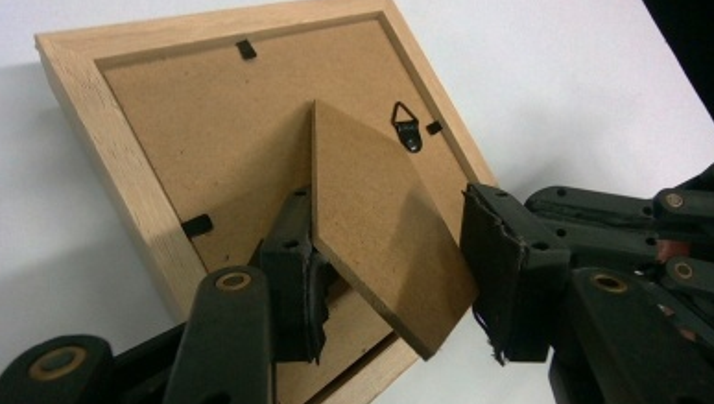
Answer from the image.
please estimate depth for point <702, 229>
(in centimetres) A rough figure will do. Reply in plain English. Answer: In camera coordinates, point <702, 229> has a depth of 13 cm.
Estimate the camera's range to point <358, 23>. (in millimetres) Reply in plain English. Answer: The camera sees point <358, 23> at a depth of 152 mm.
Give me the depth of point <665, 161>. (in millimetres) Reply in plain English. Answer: Point <665, 161> lies at roughly 305 mm from the camera.
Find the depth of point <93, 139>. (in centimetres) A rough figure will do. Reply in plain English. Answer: The estimated depth of point <93, 139> from the camera is 9 cm.
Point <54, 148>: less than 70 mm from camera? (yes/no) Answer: no
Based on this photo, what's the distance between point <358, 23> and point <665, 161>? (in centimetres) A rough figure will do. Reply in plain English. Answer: Straight-line distance, point <358, 23> to point <665, 161>: 28 cm.
